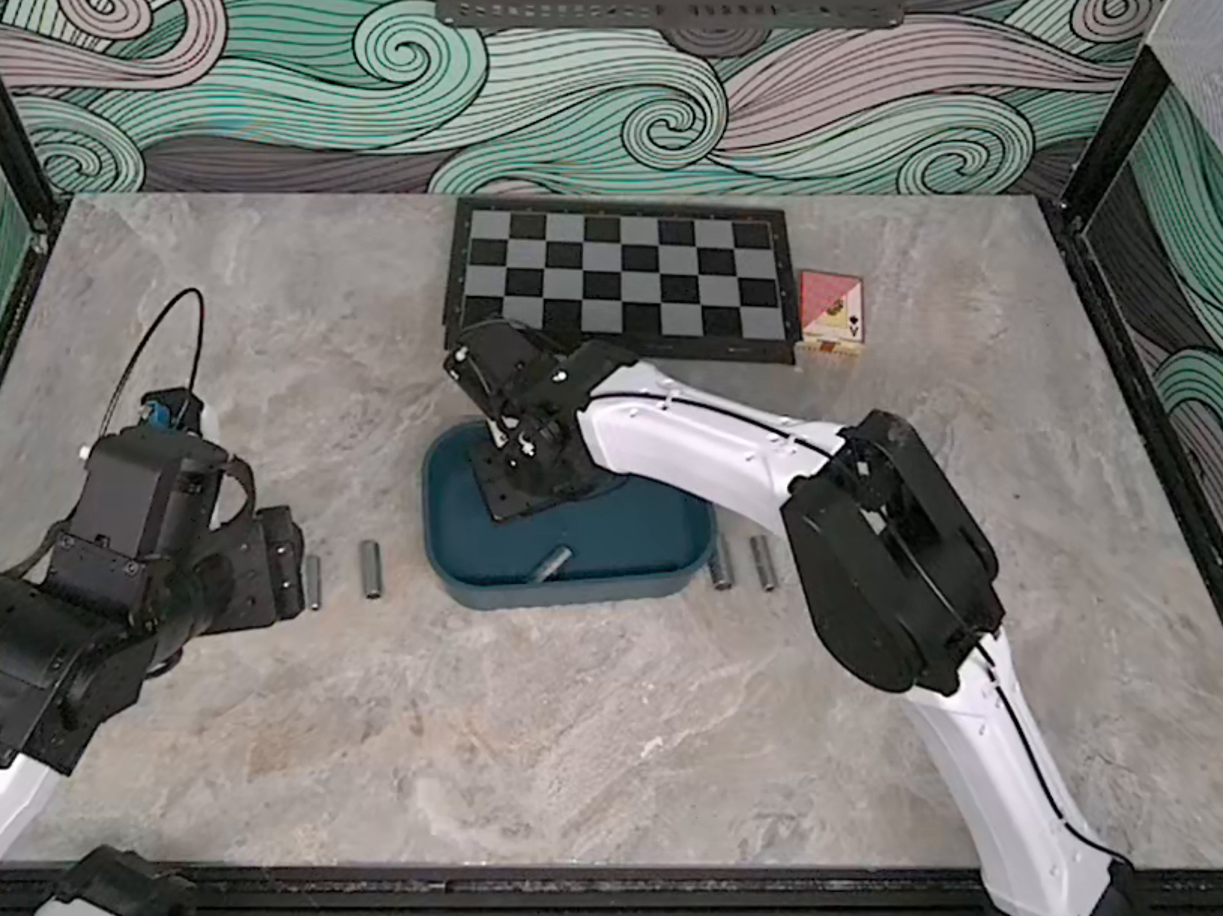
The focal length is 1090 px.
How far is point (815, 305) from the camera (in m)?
1.121
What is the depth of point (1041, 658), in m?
0.901
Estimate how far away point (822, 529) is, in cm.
55.9
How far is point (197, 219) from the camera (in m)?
1.225
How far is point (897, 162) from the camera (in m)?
1.243
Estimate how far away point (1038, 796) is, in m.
0.617
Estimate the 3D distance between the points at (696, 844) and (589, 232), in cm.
59.5
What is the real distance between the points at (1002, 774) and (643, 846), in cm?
30.3
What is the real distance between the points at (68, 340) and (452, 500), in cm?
44.6
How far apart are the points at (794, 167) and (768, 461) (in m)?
0.696
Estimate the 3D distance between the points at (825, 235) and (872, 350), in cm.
16.1
